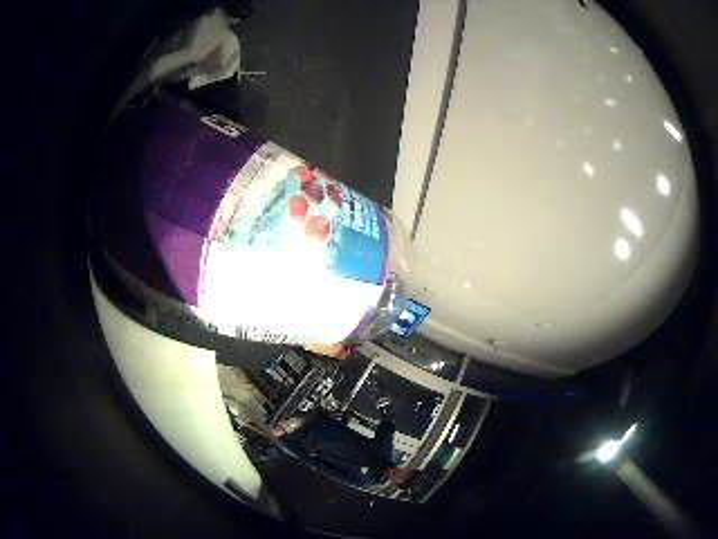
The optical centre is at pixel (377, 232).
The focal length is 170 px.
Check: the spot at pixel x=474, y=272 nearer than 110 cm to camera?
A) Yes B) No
A
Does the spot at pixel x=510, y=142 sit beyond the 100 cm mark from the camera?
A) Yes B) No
B
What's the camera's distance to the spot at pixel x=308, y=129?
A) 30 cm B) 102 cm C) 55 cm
A
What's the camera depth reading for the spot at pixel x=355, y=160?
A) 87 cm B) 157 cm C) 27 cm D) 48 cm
D
